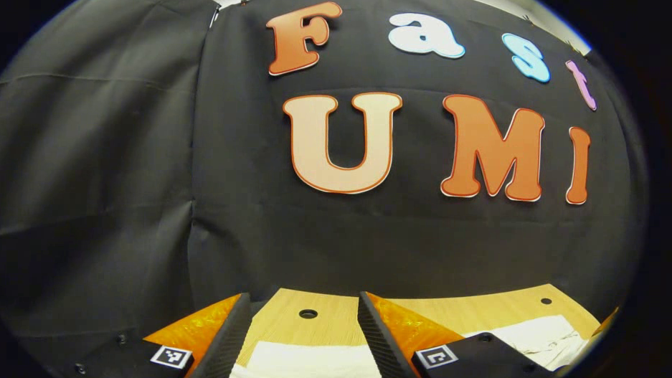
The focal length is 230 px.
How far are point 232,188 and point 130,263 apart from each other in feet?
1.38

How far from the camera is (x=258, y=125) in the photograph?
650 mm

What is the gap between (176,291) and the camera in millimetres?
530

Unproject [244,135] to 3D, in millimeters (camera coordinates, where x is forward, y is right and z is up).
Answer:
(649, -274, 190)

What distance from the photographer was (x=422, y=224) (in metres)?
0.61

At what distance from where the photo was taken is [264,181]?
66.0 centimetres

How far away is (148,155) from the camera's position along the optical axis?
19.80 inches

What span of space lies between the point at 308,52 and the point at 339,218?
0.59 meters

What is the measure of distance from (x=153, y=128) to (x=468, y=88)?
3.109 ft

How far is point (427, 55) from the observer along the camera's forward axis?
1.785ft

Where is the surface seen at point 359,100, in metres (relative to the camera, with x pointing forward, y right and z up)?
(0.596, 0.072, 0.278)

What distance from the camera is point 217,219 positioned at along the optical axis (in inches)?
25.62

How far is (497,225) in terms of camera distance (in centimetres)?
57.6

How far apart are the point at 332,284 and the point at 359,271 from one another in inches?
3.99

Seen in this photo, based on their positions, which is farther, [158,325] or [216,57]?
[216,57]

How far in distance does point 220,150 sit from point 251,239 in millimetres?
340

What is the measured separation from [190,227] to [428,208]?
0.73 metres

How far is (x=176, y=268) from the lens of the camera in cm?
55.3

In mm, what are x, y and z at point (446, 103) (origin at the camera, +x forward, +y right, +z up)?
(557, 319, 275)
